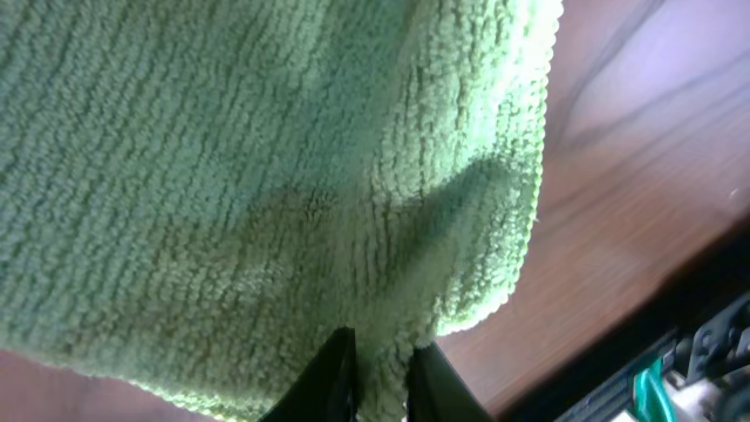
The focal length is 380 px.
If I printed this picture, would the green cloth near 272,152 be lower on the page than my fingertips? no
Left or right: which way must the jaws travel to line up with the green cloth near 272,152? left
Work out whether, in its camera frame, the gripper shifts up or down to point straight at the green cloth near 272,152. up
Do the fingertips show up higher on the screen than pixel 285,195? no
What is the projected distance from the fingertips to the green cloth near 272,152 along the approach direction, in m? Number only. 0.026
